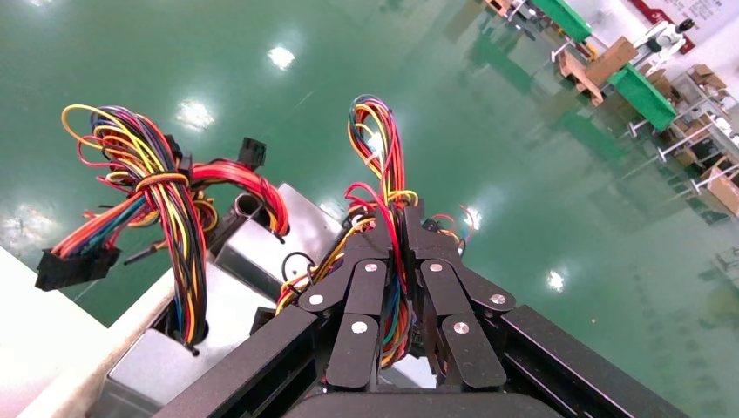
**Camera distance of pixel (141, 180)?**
Approximately 9.4 inches.

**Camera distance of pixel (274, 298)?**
Approximately 10.6 inches.

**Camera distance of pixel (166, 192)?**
Approximately 9.4 inches.

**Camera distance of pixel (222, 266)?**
Approximately 10.3 inches.

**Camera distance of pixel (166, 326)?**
Approximately 8.8 inches.

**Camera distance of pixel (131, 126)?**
Approximately 9.6 inches.

